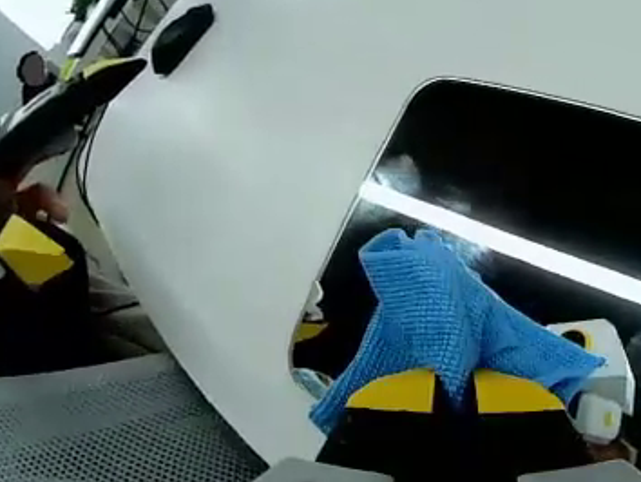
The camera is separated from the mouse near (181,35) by 383 millimeters.
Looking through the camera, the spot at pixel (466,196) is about 144 millimeters away.
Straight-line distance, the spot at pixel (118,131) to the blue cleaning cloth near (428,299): 500 millimeters.
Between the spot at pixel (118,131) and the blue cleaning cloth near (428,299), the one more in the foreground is the blue cleaning cloth near (428,299).
